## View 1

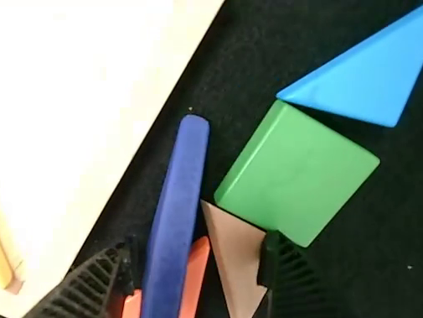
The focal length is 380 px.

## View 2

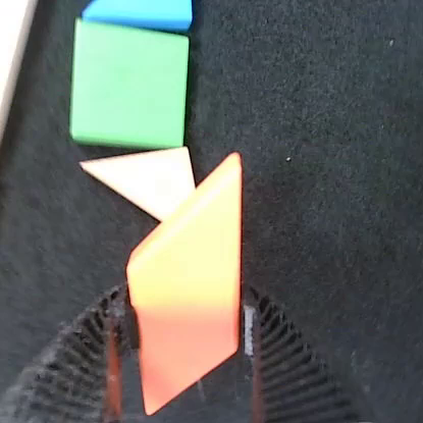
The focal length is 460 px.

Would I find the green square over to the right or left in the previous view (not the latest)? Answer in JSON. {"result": "right"}
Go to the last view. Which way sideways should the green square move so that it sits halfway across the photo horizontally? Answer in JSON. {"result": "right"}
